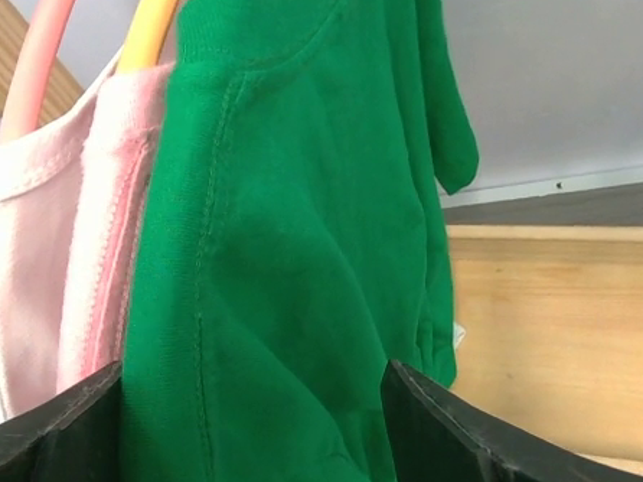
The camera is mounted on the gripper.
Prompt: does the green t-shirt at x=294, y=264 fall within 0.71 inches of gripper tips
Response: Nope

